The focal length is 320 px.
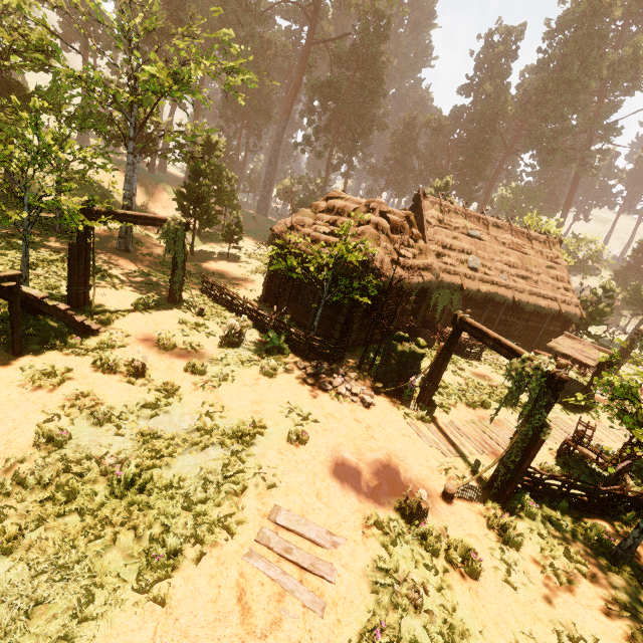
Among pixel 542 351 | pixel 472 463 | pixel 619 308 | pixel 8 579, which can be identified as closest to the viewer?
pixel 8 579

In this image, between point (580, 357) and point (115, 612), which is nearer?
point (115, 612)

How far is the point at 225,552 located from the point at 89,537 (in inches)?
77.5

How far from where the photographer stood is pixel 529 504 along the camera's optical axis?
789 centimetres

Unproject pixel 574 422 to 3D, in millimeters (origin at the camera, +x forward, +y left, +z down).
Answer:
(13766, -10819, 4323)

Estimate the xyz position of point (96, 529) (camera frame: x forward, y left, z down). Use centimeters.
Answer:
(484, 338, 314)

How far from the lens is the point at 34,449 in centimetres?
571

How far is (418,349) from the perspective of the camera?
11453mm

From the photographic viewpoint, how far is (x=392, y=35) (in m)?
70.1

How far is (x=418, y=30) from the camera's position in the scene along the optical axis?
72.8 meters

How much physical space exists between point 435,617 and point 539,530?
13.5 feet

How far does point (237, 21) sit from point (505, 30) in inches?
1543

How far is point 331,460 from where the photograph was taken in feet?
25.3

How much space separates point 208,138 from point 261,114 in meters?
29.7

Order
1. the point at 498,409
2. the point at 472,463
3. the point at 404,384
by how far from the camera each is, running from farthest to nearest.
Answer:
1. the point at 404,384
2. the point at 472,463
3. the point at 498,409

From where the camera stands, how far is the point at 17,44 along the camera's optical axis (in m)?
14.8

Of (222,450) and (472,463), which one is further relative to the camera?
(472,463)

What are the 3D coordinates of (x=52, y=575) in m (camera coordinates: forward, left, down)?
(4.16, 3.48, 3.28)

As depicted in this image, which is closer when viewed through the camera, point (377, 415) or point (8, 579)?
point (8, 579)

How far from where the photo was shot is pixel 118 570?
4.44m

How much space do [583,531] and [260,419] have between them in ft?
27.0

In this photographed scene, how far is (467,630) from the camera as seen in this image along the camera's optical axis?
4879 millimetres

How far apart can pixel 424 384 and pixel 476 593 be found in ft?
21.0
